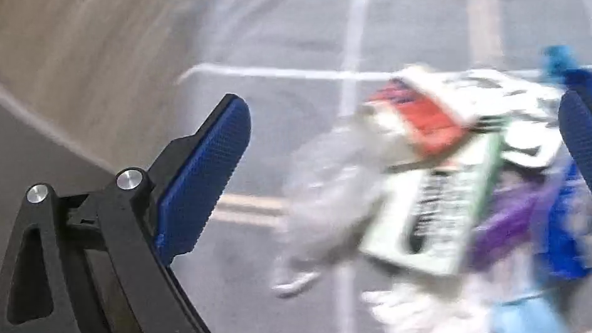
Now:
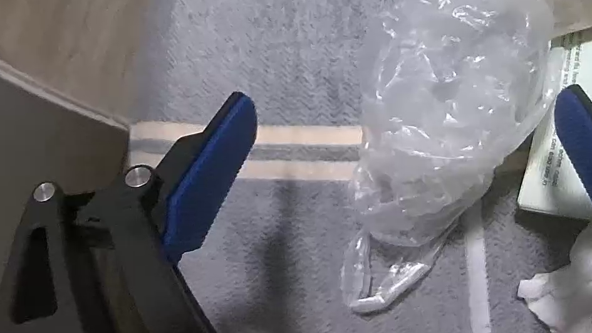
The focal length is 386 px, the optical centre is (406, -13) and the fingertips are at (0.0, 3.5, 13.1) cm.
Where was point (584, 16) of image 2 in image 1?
[401, 158]
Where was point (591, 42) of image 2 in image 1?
[410, 171]
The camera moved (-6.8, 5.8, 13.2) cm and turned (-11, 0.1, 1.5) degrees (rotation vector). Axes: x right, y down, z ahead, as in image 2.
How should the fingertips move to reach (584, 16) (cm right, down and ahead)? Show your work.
Match in image 1: (401, 158)
Lens distortion: large, but it has little effect on this depth
Corrected for the turn = (401, 158) rotated by (11, -0.1, -1.5) degrees = (404, 75)
Disparity in x = 404 - 584 = -180 px
Pixels from centre = 404 - 406 = -2 px
Depth = (focal length × move right - pixels from centre × move ahead) / disparity = (386 × (-6.8) - (-2) × 13.2) / (-180) = (-2624.8 - (-26.4)) / (-180) = -2598.4 / (-180) = 14.4 cm
Right of the camera ≈ 7.2 cm
Down from the camera ≈ 1.2 cm
From the fingertips = (right, down, depth) - fingertips = (7.2, 1.2, 14.4) - (0.0, 3.5, 13.1) = (7.2, -2.3, 1.3) cm
Between the fingers? no
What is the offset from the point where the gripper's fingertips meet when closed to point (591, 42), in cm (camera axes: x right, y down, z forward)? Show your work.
Match in image 1: (410, 171)
Lens distortion: too large to triangulate
Depth by eye ≈ 14.2 cm
Right of the camera ≈ 7.5 cm
Down from the camera ≈ 2.2 cm
From the fingertips = (right, down, depth) - fingertips = (7.5, 2.2, 14.2) - (0.0, 3.5, 13.1) = (7.5, -1.3, 1.1) cm
Between the fingers? no
